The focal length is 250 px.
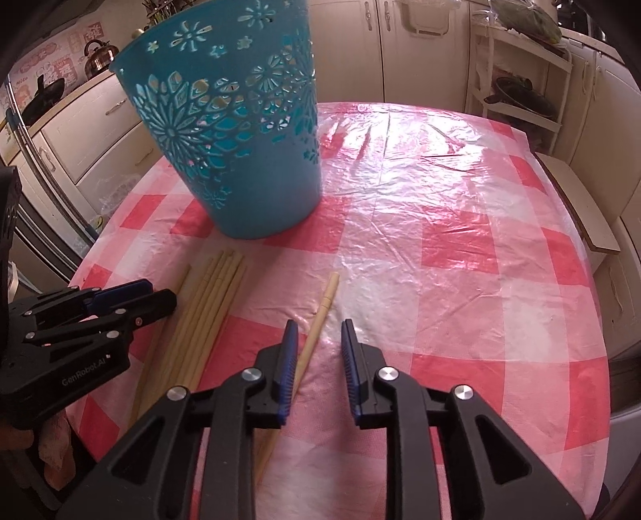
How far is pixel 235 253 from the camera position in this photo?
0.171 metres

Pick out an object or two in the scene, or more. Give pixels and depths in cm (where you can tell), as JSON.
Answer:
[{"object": "teal cut-out basket", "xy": [240, 159], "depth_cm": 11.8}, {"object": "kettle", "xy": [98, 56]}, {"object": "white shelf rack", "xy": [565, 63]}, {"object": "bench", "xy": [581, 207]}, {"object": "single chopstick", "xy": [326, 296], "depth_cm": 14.2}]

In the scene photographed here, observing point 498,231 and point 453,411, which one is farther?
point 498,231

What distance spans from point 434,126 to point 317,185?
0.185 metres

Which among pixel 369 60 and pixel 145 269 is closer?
pixel 145 269

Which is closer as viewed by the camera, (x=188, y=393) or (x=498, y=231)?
(x=188, y=393)

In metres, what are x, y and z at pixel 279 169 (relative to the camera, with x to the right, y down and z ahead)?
(-0.024, -0.058, 0.134)

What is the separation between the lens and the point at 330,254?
0.521 feet

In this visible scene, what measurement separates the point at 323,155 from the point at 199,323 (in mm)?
189

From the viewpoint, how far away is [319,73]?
2.676ft

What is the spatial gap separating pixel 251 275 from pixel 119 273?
153mm

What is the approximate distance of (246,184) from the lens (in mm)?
133

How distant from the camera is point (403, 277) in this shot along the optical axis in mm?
140

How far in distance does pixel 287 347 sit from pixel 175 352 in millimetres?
91

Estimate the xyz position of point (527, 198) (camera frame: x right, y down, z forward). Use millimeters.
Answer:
(188, -63, 158)

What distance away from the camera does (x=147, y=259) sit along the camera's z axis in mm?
185

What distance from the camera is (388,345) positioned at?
0.119 metres

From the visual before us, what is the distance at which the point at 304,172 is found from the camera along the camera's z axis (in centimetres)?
15.2
